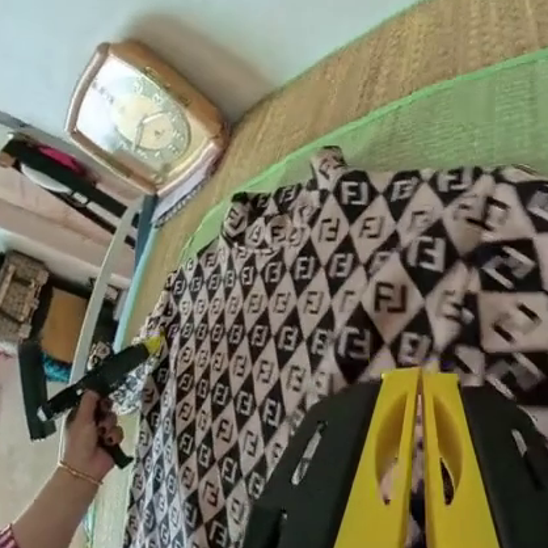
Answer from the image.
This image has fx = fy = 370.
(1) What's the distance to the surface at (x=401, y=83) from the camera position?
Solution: The depth is 41.8 centimetres.
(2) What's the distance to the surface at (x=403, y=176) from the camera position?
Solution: The depth is 29.7 centimetres.
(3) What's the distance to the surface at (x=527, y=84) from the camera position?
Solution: The depth is 26.9 centimetres.
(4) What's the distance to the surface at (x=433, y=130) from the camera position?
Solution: The depth is 33.1 centimetres.
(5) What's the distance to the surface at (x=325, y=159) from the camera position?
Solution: The depth is 38.2 centimetres.
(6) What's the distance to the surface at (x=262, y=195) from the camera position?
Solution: The depth is 51.0 centimetres.
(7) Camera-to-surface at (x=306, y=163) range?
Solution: Its depth is about 49.1 centimetres.
